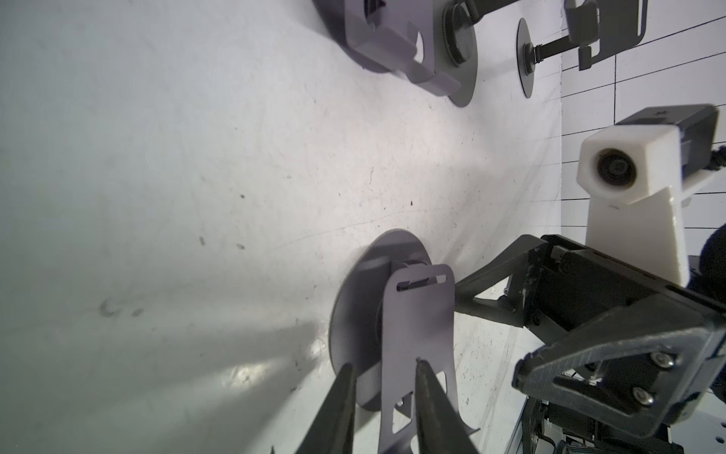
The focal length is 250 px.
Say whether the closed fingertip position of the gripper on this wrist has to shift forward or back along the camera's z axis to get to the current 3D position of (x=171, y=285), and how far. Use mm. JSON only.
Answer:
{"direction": "back", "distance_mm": 29}

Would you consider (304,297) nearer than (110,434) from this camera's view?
No

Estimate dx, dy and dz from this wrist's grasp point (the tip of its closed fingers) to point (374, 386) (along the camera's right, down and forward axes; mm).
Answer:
(-1, 21, 28)

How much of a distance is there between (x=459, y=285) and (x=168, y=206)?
0.495 ft

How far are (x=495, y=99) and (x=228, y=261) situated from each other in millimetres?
263

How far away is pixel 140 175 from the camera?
0.202 ft

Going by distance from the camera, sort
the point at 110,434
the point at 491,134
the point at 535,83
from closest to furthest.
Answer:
the point at 110,434
the point at 491,134
the point at 535,83

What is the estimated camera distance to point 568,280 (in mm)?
167

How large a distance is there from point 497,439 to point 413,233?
0.257 metres

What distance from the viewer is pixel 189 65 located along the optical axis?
0.068 m

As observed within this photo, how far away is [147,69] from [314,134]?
0.155 ft

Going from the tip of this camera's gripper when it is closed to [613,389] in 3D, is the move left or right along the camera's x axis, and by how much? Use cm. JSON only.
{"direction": "right", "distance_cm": 12.0}

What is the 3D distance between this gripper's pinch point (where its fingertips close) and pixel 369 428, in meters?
0.048

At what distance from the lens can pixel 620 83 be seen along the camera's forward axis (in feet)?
1.736

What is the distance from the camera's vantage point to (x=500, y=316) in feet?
0.593

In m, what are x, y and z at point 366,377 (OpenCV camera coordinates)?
(-0.004, 0.065, 0.119)

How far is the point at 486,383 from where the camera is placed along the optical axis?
240mm

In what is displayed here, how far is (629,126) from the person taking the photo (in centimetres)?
13.0

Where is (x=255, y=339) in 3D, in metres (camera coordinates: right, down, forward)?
(-0.039, 0.034, 0.083)

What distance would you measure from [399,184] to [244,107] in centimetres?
8.0

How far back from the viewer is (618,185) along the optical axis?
135 millimetres

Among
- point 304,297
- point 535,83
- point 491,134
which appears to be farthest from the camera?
point 535,83

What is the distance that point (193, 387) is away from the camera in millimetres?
71

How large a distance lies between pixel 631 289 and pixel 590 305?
2.6 centimetres

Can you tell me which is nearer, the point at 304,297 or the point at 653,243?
the point at 304,297

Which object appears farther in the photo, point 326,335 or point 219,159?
point 326,335

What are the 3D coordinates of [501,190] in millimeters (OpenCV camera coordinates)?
(130, -36, 265)
